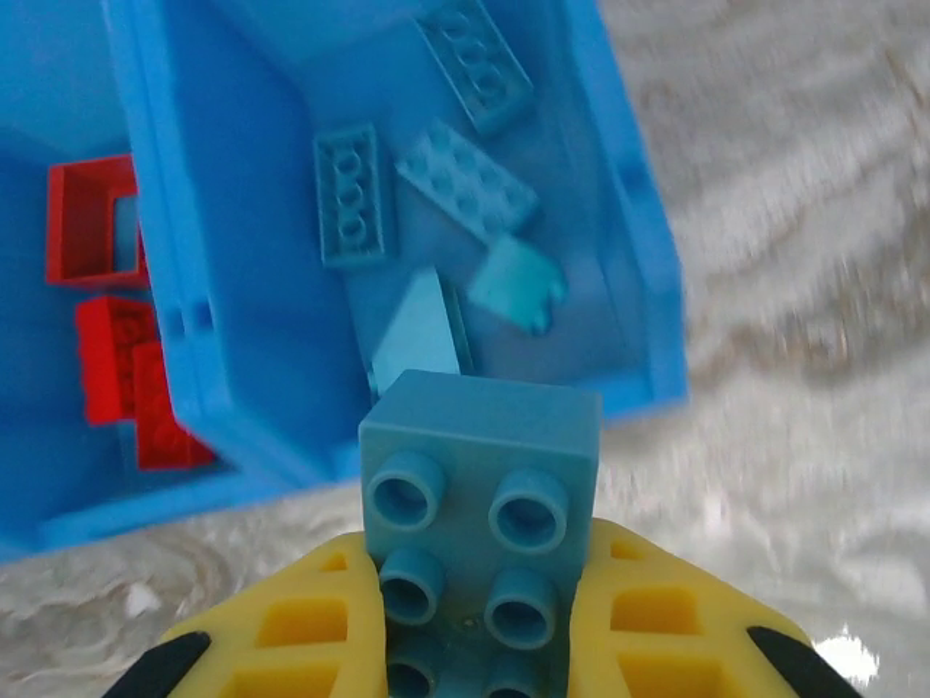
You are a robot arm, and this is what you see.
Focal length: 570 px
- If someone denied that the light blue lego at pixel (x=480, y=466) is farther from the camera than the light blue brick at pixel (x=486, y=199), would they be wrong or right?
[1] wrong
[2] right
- [2] right
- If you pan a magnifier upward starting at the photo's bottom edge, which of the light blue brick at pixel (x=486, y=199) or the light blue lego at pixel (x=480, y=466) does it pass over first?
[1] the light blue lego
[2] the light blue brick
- [1] the light blue lego
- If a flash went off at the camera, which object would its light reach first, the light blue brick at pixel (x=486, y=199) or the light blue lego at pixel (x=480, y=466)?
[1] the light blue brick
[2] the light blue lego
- [2] the light blue lego
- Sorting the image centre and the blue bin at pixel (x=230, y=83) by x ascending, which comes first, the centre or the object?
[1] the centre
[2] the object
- [2] the object
